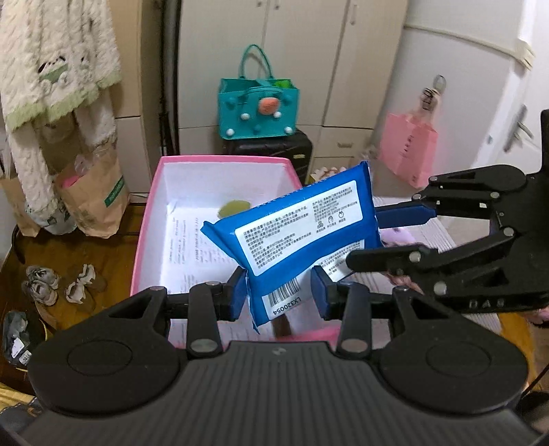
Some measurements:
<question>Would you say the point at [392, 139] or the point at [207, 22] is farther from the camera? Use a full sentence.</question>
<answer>Between the point at [392, 139] and the point at [207, 22], the more distant from the lens is the point at [392, 139].</answer>
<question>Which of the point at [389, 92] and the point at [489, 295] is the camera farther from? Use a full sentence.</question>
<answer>Of the point at [389, 92] and the point at [489, 295], the one farther from the camera is the point at [389, 92].</answer>
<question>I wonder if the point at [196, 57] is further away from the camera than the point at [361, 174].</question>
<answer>yes</answer>
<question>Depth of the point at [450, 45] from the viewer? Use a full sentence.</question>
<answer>The photo places the point at [450, 45] at a depth of 706 millimeters.</answer>
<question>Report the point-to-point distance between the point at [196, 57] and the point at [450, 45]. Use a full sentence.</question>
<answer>The real-world distance between the point at [196, 57] and the point at [450, 45] is approximately 1030 millimeters.</answer>
